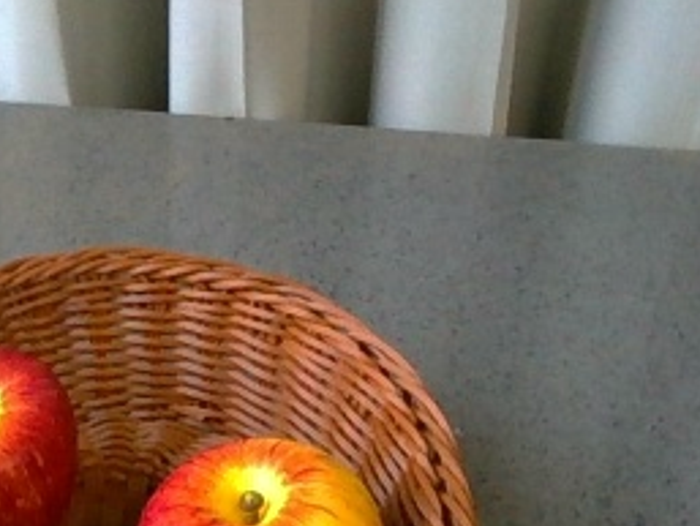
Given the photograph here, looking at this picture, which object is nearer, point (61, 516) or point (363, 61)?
point (61, 516)

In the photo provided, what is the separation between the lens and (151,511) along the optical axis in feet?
1.026

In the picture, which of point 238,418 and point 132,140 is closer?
point 238,418

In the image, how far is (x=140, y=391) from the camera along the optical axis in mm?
436

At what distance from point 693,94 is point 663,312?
0.178 m

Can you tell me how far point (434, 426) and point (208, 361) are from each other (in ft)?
0.369

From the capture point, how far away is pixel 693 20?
64.2cm

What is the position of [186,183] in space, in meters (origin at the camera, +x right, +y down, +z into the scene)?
(-0.095, -0.046, 0.621)

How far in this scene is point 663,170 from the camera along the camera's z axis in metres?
0.687

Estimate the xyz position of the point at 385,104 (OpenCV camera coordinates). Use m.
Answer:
(0.021, -0.100, 0.693)

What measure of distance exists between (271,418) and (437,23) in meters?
0.312

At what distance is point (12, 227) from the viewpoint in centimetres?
56.6

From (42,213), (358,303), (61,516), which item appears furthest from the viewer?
(42,213)

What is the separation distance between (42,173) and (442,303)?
247mm

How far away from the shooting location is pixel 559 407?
48.9 cm

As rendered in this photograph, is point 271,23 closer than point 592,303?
No

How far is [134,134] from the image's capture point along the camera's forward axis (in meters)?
0.667

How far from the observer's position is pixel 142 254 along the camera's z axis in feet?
1.408

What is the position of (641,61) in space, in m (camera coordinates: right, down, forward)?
(0.171, -0.120, 0.665)

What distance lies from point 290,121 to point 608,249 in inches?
8.43

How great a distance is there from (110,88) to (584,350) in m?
0.342

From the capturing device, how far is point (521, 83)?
0.696 m

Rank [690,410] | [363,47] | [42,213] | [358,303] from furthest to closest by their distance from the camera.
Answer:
[363,47] > [42,213] > [358,303] > [690,410]
